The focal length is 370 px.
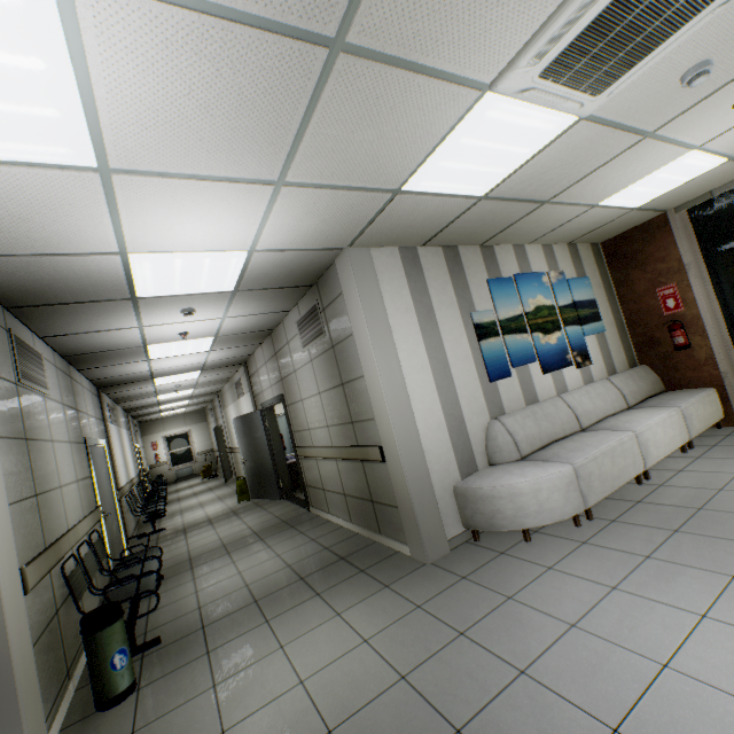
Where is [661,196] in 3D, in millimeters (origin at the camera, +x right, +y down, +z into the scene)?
(3839, -2222, 4789)

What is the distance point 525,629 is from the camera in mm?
2398

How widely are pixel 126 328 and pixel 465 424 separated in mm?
4284

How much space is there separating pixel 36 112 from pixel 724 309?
24.8 feet

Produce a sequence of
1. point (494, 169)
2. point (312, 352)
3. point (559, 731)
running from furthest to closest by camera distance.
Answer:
point (312, 352) → point (494, 169) → point (559, 731)

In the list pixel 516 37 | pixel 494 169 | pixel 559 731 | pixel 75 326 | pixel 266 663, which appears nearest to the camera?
pixel 559 731

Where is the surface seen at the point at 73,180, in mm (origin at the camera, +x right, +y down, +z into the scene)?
(-1631, -1037, 2043)

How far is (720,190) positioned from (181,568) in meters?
9.19

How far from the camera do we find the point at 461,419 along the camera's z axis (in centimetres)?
417

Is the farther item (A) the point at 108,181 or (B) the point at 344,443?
(B) the point at 344,443

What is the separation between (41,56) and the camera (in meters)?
1.41

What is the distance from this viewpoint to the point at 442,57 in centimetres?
187

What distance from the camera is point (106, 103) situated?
65.2 inches

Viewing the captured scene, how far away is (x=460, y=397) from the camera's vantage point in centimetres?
422

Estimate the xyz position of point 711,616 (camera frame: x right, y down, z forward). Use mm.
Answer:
(1994, 1443, 2123)

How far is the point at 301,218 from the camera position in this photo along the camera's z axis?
3.05 m

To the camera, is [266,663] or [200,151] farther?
[266,663]

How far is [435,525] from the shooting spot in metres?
3.70

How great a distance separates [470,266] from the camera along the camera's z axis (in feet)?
15.5

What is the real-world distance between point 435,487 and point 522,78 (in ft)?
11.1

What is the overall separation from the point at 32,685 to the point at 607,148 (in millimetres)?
5811

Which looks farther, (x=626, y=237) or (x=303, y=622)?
(x=626, y=237)

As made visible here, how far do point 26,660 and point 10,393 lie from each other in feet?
6.38
